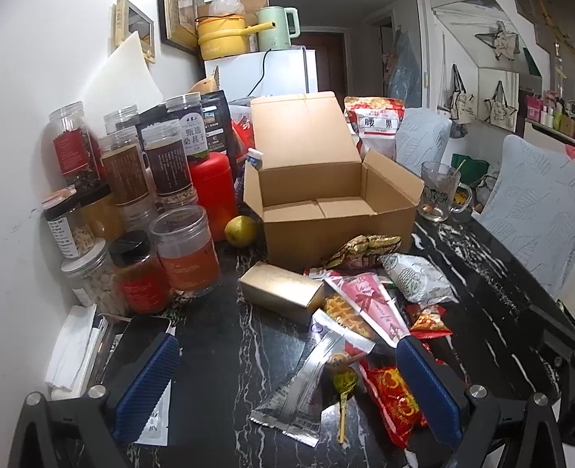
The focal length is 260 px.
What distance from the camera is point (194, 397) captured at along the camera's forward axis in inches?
8.84

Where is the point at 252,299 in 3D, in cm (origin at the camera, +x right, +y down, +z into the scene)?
(-4.7, 8.6, 33.7)

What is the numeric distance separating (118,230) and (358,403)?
39.5 cm

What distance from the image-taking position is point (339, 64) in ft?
11.034

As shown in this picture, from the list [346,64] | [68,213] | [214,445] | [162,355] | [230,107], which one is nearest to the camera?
[162,355]

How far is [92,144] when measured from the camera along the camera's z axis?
0.307 m

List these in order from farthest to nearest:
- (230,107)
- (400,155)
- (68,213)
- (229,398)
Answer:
(400,155) → (230,107) → (68,213) → (229,398)

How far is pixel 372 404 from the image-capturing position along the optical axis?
20.7 centimetres

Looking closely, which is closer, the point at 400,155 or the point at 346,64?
the point at 400,155

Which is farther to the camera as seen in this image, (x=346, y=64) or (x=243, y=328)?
(x=346, y=64)

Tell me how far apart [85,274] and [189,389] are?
0.203 m

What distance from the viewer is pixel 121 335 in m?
0.289

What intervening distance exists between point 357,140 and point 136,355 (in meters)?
0.724

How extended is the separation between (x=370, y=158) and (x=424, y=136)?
0.445 metres

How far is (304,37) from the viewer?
3.142 m

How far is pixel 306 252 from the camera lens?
37.9 centimetres

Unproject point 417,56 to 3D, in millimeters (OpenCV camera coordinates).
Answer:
(1102, -1556, 1675)

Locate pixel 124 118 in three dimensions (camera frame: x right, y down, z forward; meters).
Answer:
(-0.246, -0.182, 0.316)

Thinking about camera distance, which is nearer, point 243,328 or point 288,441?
point 288,441

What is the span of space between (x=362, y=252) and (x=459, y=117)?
86.30 inches

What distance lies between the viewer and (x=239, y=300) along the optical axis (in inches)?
13.80

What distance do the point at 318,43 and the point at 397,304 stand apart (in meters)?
4.163

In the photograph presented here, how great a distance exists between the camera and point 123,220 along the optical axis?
0.331 m
